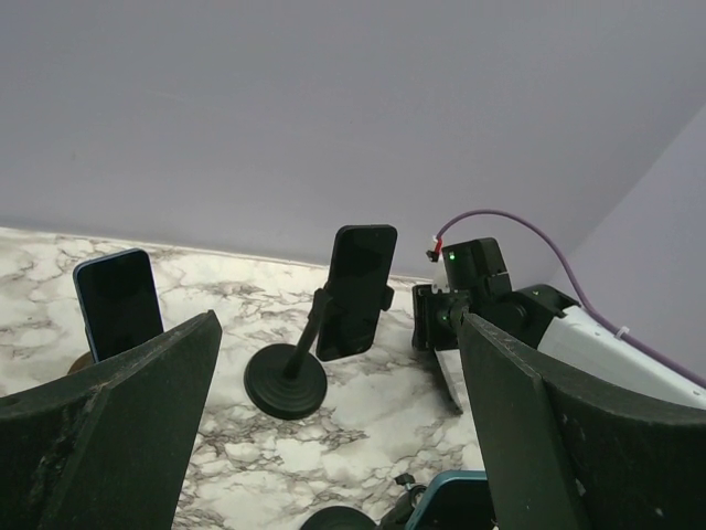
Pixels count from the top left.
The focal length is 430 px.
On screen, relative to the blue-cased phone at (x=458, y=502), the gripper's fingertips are higher.
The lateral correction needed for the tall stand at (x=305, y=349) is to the left.
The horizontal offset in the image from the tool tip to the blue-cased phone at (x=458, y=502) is 7 centimetres right.
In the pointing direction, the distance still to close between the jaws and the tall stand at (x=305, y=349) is 19 centimetres.
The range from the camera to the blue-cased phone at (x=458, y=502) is 28 centimetres.
